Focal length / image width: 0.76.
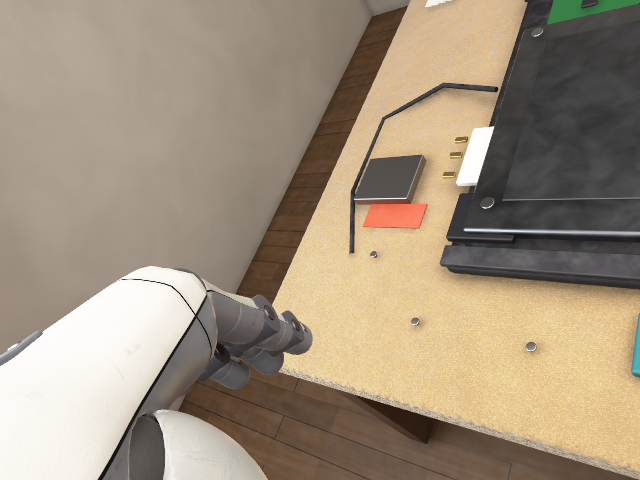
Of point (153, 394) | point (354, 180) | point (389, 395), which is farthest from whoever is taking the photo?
point (354, 180)

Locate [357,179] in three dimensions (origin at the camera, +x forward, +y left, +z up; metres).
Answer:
(1.178, -0.090, 0.145)

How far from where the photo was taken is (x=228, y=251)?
2.352 metres

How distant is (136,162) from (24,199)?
17.33 inches

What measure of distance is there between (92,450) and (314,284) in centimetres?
99.8

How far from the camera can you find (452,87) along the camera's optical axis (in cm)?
114.8

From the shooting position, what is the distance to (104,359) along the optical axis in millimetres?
92

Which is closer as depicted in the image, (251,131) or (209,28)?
(209,28)

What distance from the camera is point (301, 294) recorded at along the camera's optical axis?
3.534 ft

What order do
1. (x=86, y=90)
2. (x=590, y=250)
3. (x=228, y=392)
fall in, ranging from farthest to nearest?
(x=228, y=392)
(x=86, y=90)
(x=590, y=250)

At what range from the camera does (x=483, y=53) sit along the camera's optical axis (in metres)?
1.186

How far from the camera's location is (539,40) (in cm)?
101.5

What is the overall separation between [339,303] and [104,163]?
129.7 cm

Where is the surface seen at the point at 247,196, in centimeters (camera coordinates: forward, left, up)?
(242.9, 35.7, 21.4)

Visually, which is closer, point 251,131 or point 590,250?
point 590,250

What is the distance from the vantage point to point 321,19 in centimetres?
279.8

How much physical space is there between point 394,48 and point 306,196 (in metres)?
1.178

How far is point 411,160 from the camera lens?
3.559ft

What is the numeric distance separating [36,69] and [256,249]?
120.9cm

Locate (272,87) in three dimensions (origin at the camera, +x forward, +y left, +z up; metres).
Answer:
(2.529, 0.244, 0.782)

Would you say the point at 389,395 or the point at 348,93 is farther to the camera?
the point at 348,93

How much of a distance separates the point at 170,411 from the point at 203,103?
226.3 cm

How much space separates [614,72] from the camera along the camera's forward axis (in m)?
0.860
